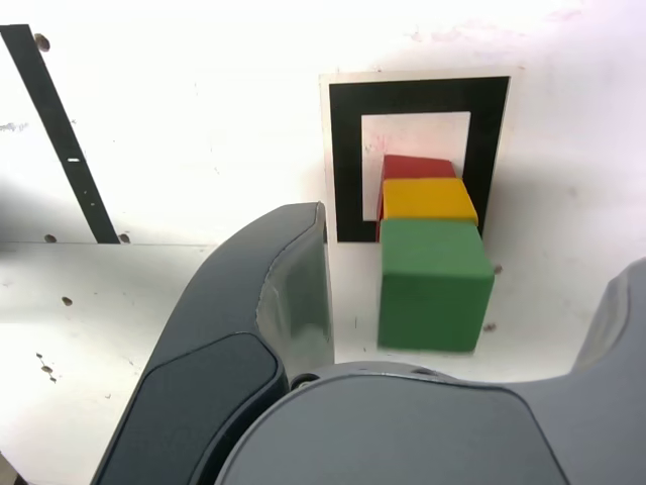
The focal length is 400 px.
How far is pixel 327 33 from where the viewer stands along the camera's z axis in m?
0.208

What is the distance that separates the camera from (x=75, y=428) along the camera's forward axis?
47.1 cm

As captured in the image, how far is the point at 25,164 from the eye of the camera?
276 mm

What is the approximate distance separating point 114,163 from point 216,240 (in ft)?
0.282

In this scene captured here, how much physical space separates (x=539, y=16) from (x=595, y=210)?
0.122 metres

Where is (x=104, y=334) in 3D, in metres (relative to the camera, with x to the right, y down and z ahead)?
(-0.202, 0.086, 0.367)

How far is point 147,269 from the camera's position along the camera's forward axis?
315 millimetres

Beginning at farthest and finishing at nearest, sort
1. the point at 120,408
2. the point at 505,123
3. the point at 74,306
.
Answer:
the point at 120,408
the point at 74,306
the point at 505,123

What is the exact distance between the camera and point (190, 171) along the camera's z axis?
0.262m

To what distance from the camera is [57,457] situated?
1.700ft

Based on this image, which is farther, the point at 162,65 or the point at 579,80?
the point at 162,65

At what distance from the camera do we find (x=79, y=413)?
45.1 cm

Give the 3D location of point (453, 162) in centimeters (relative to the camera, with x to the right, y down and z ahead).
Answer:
(8.1, -4.9, 23.8)

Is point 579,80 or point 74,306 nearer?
point 579,80

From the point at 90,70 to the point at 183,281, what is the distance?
0.527ft

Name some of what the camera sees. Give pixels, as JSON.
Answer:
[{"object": "green cube", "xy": [435, 285]}]

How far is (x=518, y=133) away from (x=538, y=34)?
5.1 cm

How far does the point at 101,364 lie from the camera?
0.394 m
